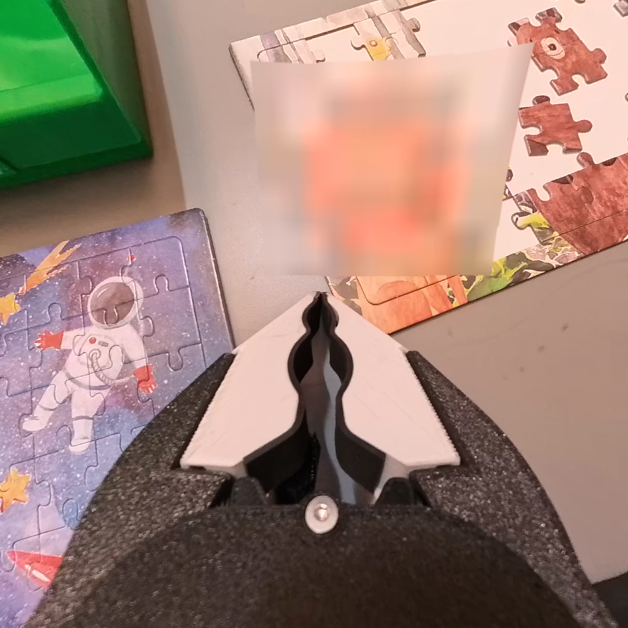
[INFO] d(the spot at (0,522), the finished astronaut puzzle at (90,353)): 7.8 centimetres
[INFO] camera range to the finished astronaut puzzle at (90,353): 14.9 centimetres
[INFO] depth reading for the spot at (0,522): 13.0 centimetres
[INFO] measured depth of the spot at (482,622): 3.8 centimetres
[INFO] depth separation the spot at (353,421) to the spot at (59,527): 5.7 centimetres
